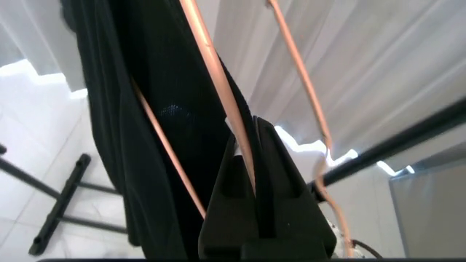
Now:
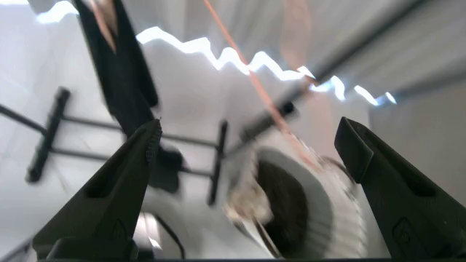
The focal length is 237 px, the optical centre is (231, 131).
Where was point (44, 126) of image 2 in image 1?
[61, 193]
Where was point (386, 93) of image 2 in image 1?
[407, 167]
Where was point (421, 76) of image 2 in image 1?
[440, 150]
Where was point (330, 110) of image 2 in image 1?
[349, 182]
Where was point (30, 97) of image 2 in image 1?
[53, 162]
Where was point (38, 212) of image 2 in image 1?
out of view
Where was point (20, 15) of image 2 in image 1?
[60, 89]
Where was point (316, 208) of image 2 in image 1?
out of view
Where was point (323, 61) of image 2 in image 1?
[338, 133]
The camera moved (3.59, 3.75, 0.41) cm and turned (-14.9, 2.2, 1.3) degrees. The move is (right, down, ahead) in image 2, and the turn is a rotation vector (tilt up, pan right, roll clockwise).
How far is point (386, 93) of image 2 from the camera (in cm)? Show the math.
In image 1: (407, 167)
Lens distortion: small
With the camera's turn undone = (407, 167) rotated by (14.9, -2.2, -1.3) degrees = (393, 101)
Parallax in y = 101 - 93 = 8 px, too small to triangulate
Depth ≈ 129.3 cm
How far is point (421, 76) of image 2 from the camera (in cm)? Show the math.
In image 1: (440, 150)
Lens distortion: small
With the camera's turn undone = (440, 150) rotated by (14.9, -2.2, -1.3) degrees = (427, 84)
Parallax in y = 84 - 76 = 8 px, too small to triangulate
Depth ≈ 110.3 cm
